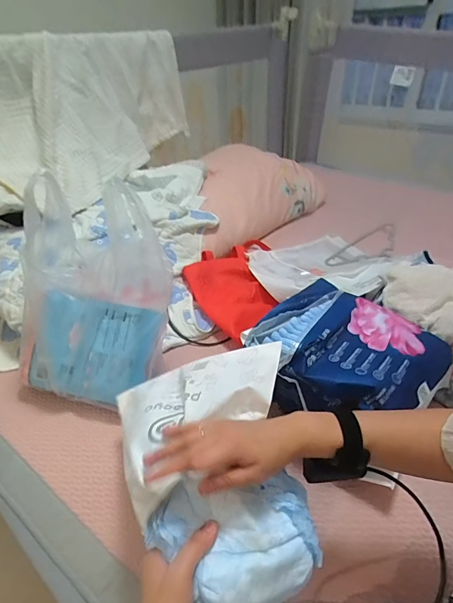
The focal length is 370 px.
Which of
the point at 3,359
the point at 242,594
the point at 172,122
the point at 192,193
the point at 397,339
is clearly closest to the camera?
the point at 242,594

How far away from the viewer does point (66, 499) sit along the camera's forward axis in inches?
21.41

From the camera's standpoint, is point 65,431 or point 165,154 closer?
point 65,431

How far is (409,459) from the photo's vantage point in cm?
39.4

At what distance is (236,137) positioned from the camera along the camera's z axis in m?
1.738

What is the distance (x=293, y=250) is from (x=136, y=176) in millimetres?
492

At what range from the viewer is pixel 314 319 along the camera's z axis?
2.064ft

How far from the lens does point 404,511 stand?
1.702 ft

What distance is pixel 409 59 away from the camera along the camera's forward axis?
1046 mm

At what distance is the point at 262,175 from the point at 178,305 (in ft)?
1.497

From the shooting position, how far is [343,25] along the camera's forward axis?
96.3 centimetres

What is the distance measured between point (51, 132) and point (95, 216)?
24.7 centimetres

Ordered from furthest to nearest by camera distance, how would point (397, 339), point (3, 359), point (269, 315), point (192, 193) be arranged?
point (192, 193) > point (3, 359) > point (269, 315) > point (397, 339)

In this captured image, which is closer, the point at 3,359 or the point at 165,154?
the point at 3,359

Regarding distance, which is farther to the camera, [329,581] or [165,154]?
[165,154]

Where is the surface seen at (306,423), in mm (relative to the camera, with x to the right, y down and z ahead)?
(87, 134, 402)

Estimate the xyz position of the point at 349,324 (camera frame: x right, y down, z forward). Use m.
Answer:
(0.204, 0.039, 0.615)

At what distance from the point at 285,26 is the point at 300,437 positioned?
1.159 metres

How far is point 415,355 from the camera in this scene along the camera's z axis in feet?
1.864

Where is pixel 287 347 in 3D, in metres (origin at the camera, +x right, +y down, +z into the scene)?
(0.097, 0.074, 0.588)

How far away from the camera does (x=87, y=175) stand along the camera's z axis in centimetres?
92.9

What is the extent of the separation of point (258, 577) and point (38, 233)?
0.575 meters

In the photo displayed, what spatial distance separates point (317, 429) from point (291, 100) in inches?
47.02
